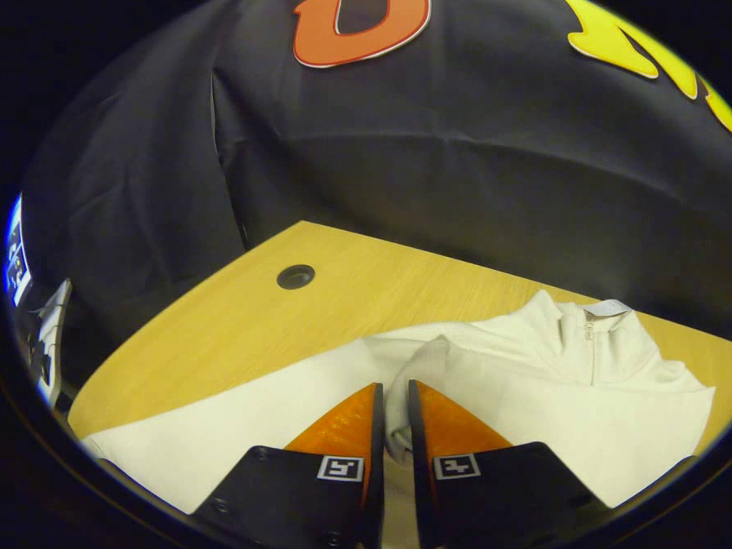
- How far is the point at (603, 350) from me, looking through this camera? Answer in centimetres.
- 18.5 cm
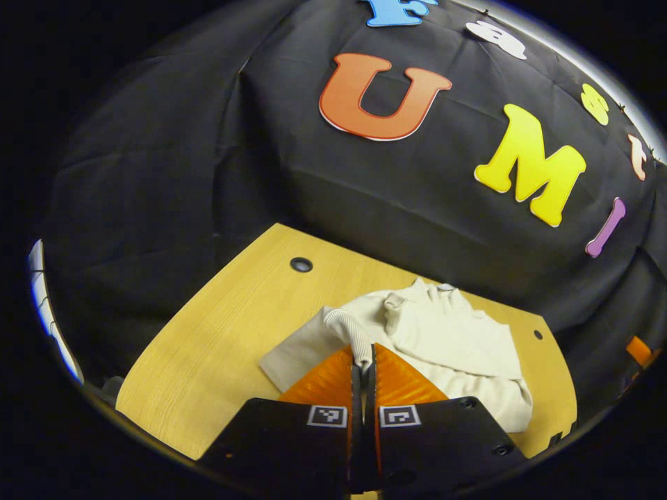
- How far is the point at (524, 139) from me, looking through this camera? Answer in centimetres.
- 34.2 cm
